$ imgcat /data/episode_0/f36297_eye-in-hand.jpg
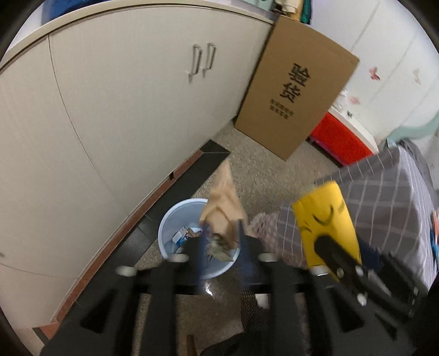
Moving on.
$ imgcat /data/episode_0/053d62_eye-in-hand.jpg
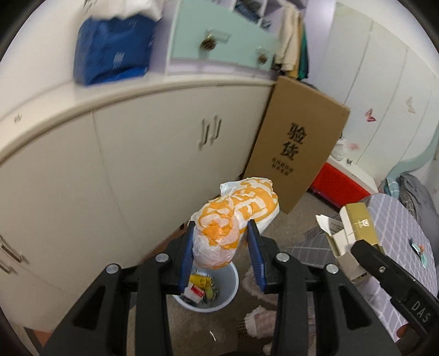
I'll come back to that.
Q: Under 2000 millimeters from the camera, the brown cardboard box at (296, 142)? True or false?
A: True.
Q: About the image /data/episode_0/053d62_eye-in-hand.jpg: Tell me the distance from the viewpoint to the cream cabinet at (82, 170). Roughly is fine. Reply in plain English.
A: The distance from the camera to the cream cabinet at (82, 170) is 268 millimeters.
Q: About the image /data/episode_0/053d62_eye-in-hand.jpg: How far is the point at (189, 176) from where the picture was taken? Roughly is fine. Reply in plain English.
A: Seen from the camera, the point at (189, 176) lies at a depth of 666 millimeters.
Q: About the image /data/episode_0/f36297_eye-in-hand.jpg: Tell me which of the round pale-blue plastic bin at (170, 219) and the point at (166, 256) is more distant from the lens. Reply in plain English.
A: As for the round pale-blue plastic bin at (170, 219) and the point at (166, 256), the farther away is the round pale-blue plastic bin at (170, 219).
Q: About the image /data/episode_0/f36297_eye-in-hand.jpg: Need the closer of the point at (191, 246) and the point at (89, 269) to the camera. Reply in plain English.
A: Comparing how far the point at (191, 246) and the point at (89, 269) are from the camera, the nearer is the point at (191, 246).
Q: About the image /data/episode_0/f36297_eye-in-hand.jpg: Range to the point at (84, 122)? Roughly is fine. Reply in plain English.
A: Seen from the camera, the point at (84, 122) lies at a depth of 226 millimeters.
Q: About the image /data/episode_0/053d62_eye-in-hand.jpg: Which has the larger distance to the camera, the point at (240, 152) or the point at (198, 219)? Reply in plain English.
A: Between the point at (240, 152) and the point at (198, 219), the object deeper in the scene is the point at (240, 152).
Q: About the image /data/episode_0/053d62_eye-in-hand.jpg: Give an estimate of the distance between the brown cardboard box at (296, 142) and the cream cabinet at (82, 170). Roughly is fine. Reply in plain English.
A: The distance of the brown cardboard box at (296, 142) from the cream cabinet at (82, 170) is about 986 millimeters.
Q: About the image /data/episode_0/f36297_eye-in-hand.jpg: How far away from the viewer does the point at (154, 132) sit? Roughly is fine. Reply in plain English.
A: The point at (154, 132) has a depth from the camera of 462 millimeters.
